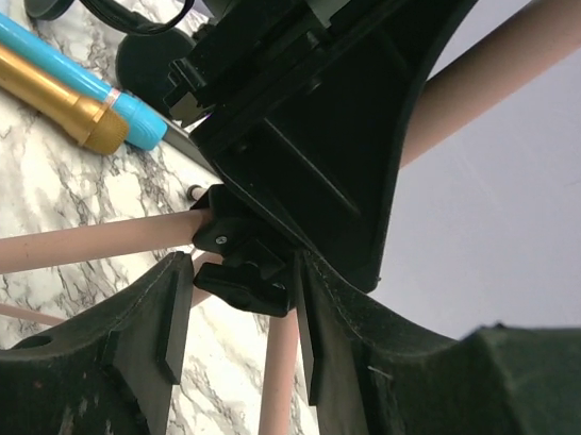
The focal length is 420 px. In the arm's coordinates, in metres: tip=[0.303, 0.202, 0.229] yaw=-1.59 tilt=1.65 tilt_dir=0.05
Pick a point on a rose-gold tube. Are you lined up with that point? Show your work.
Rose-gold tube: pixel (558, 22)
Spot straight below the gripper: (232, 269)
Offset right in the picture ≈ 0.010 m
Offset up in the picture ≈ 0.019 m
Picture right, in the arm's axes = (cos(yaw), sin(yaw)) = (cos(-1.59), sin(-1.59)) = (-0.019, -1.000)
Picture up, in the arm's axes = (-sin(yaw), cos(yaw)) = (1.000, -0.019)
Move = offset right × picture right + offset up × picture up = 0.010 × (-0.019, -1.000) + 0.019 × (1.000, -0.019) = (0.019, -0.010) m
Goal = tip + move = (0.303, 0.202) + (0.019, -0.010) = (0.322, 0.192) m
Distance to move = √(0.019² + (-0.010)²) = 0.021 m
Lined up (within 0.02 m)? 0.021 ≥ 0.02, so no
